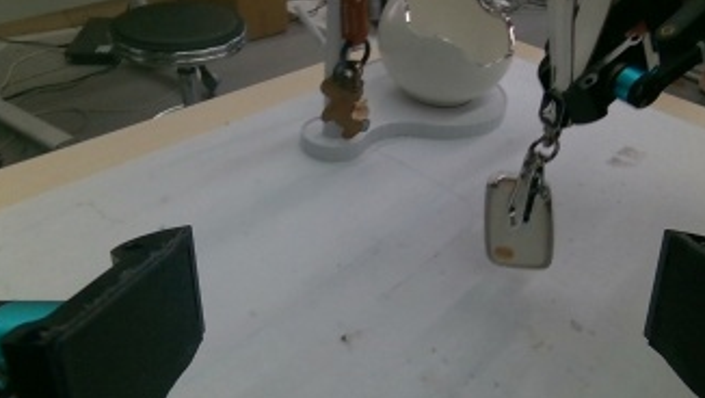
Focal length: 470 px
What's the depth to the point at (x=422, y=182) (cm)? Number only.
39.3

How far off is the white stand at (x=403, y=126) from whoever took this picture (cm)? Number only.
44.5

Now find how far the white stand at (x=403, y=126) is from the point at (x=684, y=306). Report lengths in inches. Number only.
14.7

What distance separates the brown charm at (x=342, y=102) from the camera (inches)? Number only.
15.2

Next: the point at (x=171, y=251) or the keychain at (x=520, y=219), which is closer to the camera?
point at (x=171, y=251)

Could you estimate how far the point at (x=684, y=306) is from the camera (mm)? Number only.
82

